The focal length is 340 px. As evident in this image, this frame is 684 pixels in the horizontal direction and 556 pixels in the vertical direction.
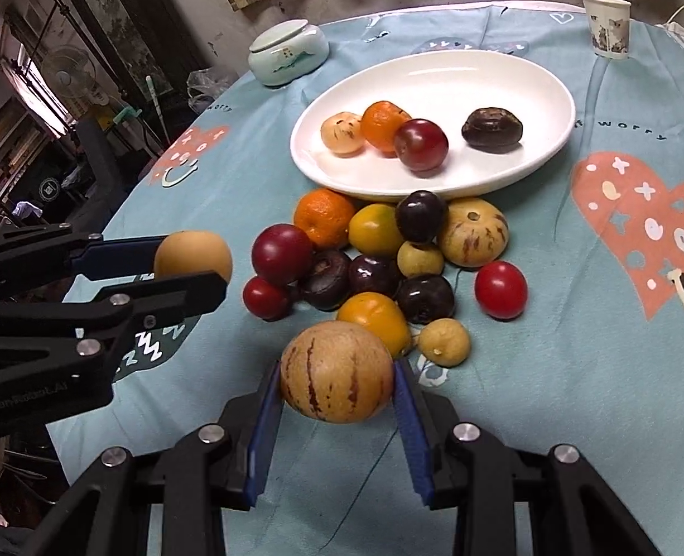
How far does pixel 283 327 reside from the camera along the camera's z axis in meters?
0.230

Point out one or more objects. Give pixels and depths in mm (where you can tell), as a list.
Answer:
- yellow-tan fruit [194, 255]: 133 mm
- standing fan [63, 76]
- pepino melon [337, 372]: 102 mm

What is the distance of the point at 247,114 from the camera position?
0.463 m

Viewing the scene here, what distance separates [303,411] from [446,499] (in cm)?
5.7

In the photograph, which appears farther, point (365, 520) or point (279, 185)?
point (279, 185)

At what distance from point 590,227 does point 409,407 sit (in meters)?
0.182

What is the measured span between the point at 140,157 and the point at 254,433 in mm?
2958

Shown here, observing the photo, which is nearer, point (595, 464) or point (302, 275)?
point (595, 464)

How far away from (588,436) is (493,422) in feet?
0.177

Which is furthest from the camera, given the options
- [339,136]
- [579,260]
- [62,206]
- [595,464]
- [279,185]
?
[62,206]

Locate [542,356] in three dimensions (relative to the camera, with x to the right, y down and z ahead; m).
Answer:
(0.108, 0.042, 0.159)

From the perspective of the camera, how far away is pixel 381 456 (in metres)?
0.162

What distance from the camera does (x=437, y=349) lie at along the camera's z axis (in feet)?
0.544

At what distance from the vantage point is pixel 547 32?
328mm

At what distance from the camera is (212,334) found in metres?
0.249

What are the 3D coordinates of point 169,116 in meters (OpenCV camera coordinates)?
(-0.883, -0.834, 1.465)

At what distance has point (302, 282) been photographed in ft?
0.732

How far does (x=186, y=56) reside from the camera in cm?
125.7
